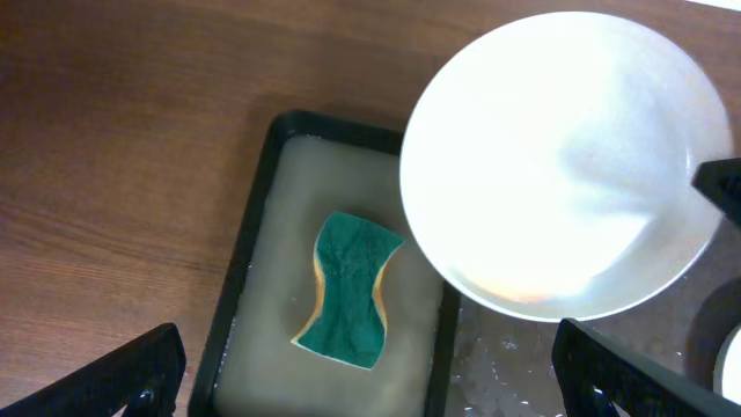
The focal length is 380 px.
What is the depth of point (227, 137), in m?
0.366
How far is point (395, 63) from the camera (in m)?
0.405
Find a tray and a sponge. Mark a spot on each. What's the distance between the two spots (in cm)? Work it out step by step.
Tray: at (296, 123), depth ≈ 35.1 cm
Sponge: at (343, 331), depth ≈ 29.1 cm
Difference across the image ≈ 18.2 cm
Depth difference = 35.1 - 29.1 = 6.0 cm
Straight-line distance = √(difference across the image² + depth difference²) = √(18.2² + 6.0²) = 19.2 cm
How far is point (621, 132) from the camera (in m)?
0.244
